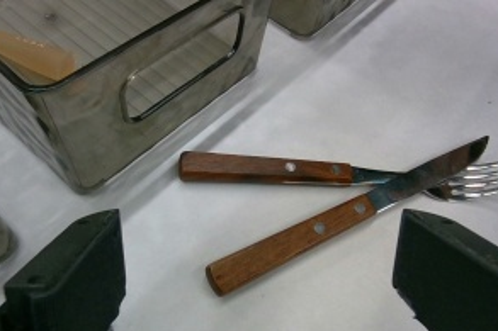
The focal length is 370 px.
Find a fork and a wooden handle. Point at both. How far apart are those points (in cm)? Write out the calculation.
Fork: at (490, 179), depth ≈ 23.2 cm
Wooden handle: at (262, 257), depth ≈ 18.1 cm
Difference in the image plane ≈ 15.5 cm
Depth difference = 23.2 - 18.1 = 5.1 cm
Total distance = √(difference in the image plane² + depth difference²) = √(15.5² + 5.1²) = 16.3 cm
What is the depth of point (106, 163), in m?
0.187
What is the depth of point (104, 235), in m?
0.081
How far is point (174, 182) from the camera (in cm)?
20.6
